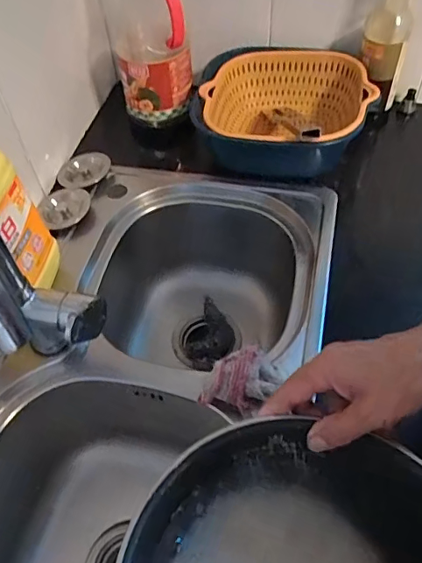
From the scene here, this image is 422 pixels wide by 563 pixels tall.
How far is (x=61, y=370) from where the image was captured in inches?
22.45

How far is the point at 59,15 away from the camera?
78.2 cm

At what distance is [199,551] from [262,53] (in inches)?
28.96

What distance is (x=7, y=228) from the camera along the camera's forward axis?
1.723 feet

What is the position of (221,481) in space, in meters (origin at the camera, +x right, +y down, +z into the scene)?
(0.008, 0.160, 0.391)

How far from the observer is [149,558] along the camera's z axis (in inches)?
13.91

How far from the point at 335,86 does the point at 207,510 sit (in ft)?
2.218

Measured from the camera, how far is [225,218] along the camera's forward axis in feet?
2.930

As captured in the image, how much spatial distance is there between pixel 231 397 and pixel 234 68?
1.856 ft

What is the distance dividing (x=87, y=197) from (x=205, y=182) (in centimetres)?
18.0

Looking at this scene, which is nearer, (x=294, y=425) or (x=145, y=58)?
(x=294, y=425)

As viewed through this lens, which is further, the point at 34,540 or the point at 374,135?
the point at 374,135

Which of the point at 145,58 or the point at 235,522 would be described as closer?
the point at 235,522

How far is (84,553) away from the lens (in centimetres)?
61.1

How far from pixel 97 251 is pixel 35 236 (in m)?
0.139

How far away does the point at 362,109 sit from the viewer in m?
0.692

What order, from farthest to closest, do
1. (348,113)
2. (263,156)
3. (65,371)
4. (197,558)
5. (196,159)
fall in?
(196,159) > (348,113) > (263,156) > (65,371) > (197,558)

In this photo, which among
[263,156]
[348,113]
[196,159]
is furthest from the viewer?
[196,159]

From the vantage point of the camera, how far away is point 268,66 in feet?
2.716

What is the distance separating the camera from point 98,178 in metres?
0.765

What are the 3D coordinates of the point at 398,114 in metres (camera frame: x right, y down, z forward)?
(0.312, -0.279, 0.825)

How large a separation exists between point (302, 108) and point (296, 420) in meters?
0.630

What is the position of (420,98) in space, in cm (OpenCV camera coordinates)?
(35.6, -31.1, 84.4)
